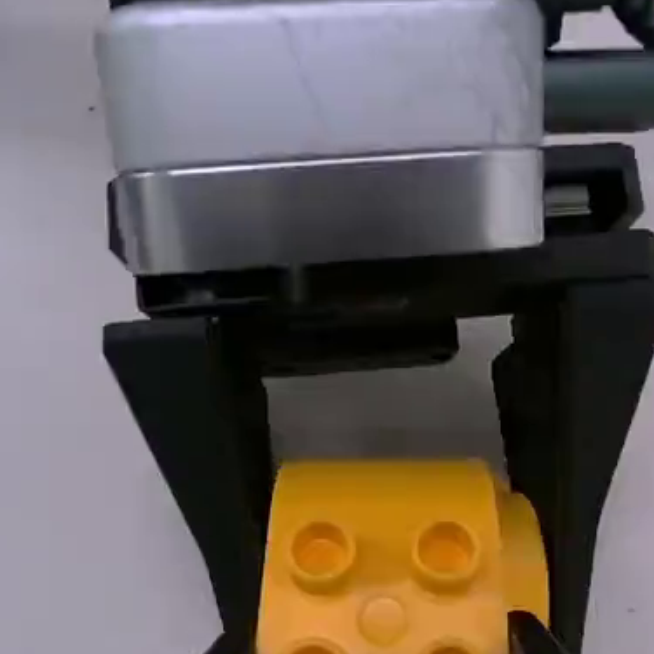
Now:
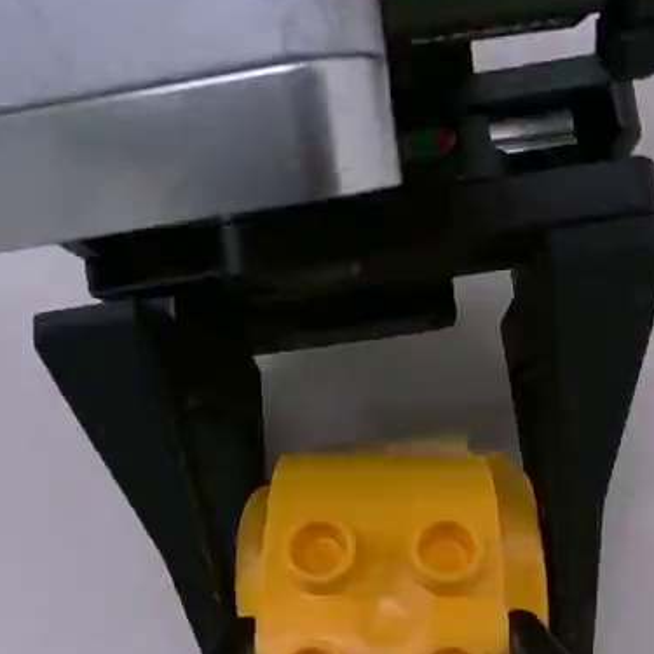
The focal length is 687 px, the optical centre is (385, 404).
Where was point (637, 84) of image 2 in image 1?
hidden
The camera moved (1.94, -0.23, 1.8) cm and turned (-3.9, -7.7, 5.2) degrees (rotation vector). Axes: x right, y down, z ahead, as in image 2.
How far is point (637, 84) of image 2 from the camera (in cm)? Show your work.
In image 1: hidden, so can't triangulate
Estimated depth ≈ 22.2 cm
